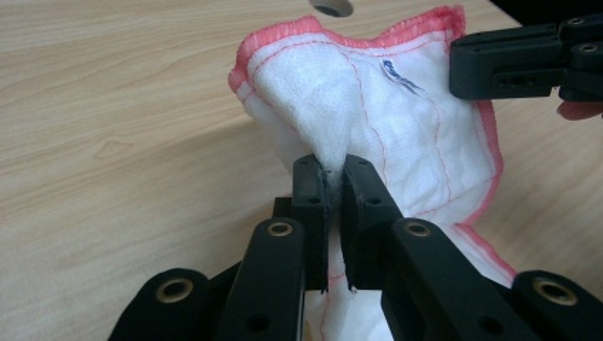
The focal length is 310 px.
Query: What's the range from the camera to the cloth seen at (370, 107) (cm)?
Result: Approximately 11.7 cm.
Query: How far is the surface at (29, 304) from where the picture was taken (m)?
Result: Approximately 0.135 m.
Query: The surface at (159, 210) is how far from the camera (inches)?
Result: Approximately 6.7 in.
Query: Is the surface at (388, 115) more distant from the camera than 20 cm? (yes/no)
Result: No.
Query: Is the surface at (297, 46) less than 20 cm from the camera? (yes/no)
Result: Yes.
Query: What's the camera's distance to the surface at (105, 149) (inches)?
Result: Approximately 7.2 in.
